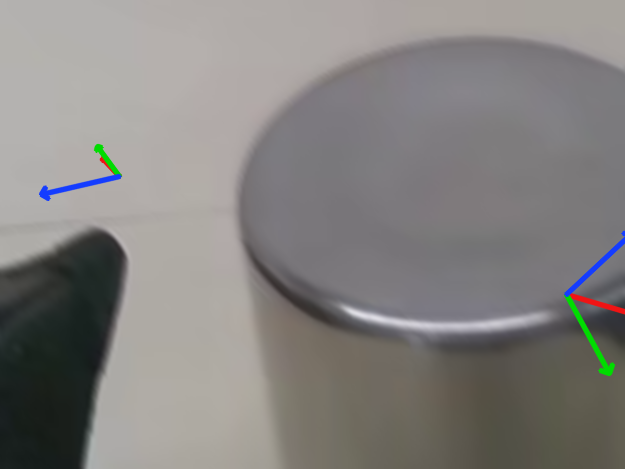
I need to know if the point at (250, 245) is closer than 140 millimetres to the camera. yep
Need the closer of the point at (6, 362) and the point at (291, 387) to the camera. the point at (6, 362)
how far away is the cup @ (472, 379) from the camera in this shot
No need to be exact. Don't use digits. eighty-two millimetres
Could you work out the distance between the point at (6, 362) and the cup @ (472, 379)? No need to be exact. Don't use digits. thirty-eight millimetres
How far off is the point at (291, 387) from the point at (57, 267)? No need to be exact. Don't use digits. twenty-five millimetres
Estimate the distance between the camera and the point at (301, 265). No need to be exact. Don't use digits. eighty-eight millimetres
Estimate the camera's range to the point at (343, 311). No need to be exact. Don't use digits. eighty-four millimetres
